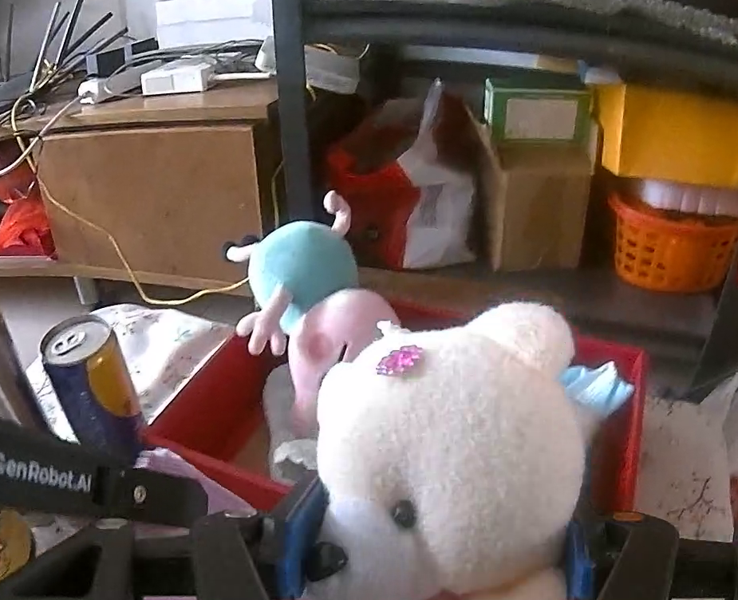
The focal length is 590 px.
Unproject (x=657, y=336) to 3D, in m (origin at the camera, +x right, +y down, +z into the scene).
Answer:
(0.375, 0.043, 0.713)

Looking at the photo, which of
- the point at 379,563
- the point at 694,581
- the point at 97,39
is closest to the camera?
the point at 694,581

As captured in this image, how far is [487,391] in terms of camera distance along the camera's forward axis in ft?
0.338

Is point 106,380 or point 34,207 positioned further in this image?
point 34,207

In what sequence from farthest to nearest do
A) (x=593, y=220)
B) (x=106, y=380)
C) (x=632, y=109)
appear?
(x=593, y=220) > (x=632, y=109) > (x=106, y=380)

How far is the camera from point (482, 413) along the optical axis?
101mm

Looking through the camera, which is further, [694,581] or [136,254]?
[136,254]

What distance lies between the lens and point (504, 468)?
97 millimetres

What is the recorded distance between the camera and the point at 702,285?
752 millimetres

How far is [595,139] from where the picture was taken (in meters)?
0.722

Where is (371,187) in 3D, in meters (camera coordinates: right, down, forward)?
(0.002, -0.144, 0.749)

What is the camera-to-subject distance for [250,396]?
0.433 meters

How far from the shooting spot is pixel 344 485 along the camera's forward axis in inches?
4.24

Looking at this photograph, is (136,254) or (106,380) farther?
(136,254)

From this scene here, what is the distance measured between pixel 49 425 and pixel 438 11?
52.6 cm

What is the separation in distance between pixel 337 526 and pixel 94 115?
83.1 cm

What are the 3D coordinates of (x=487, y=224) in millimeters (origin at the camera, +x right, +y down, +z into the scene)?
(164, -106, 812)

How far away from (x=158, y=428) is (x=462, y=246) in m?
0.567

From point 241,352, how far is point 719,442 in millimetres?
365

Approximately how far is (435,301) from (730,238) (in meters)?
0.444

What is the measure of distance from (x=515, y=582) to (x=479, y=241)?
0.768 meters

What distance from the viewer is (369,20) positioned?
596 mm

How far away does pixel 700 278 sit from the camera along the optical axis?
0.745 metres
